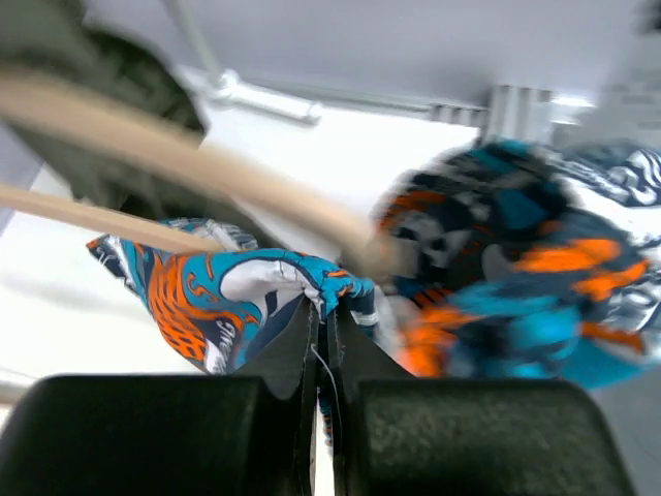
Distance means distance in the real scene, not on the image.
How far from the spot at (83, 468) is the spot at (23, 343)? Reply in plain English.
Taking depth into account, the spot at (23, 343) and the spot at (83, 468) are 69 centimeters apart.
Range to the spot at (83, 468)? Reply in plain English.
The camera sees the spot at (83, 468) at a depth of 3 centimeters.
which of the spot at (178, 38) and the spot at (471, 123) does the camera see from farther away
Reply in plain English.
Depth comparison of the spot at (178, 38) and the spot at (471, 123): the farther is the spot at (178, 38).
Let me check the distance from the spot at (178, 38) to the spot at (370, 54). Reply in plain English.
Going straight from the spot at (178, 38) to the spot at (370, 54) covers 36 centimeters.
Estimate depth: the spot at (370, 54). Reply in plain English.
Measured from the camera, the spot at (370, 54) is 64 centimeters away.
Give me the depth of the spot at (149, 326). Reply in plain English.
Looking through the camera, the spot at (149, 326) is about 55 centimeters away.
